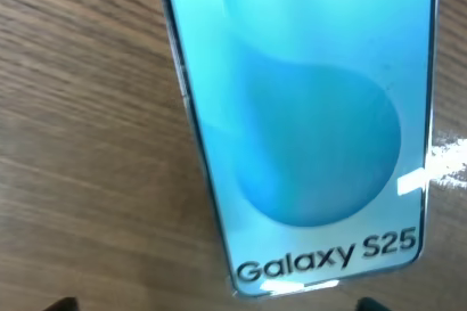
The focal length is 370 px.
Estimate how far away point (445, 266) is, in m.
0.146
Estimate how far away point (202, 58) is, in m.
0.097
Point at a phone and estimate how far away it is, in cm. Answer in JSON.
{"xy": [303, 54], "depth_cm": 9.7}
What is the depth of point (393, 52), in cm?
10.0
